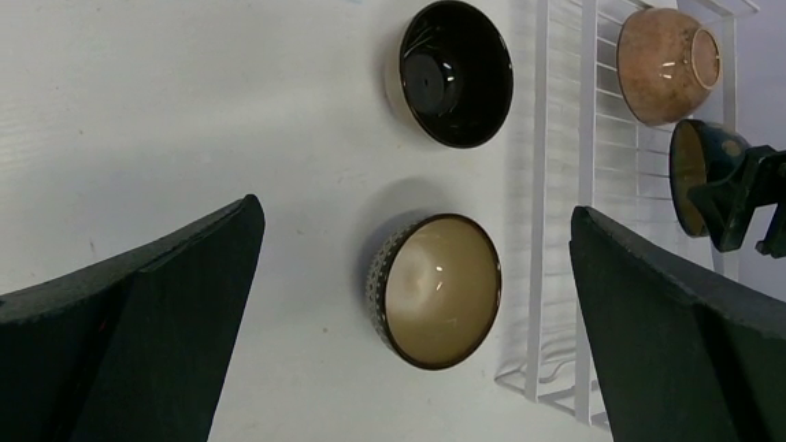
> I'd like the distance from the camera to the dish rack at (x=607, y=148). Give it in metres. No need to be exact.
0.62 metres
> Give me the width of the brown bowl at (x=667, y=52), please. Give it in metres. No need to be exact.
0.11 metres
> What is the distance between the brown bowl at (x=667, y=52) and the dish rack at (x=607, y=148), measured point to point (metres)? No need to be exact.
0.13 metres
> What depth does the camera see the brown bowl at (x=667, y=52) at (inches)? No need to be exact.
21 inches
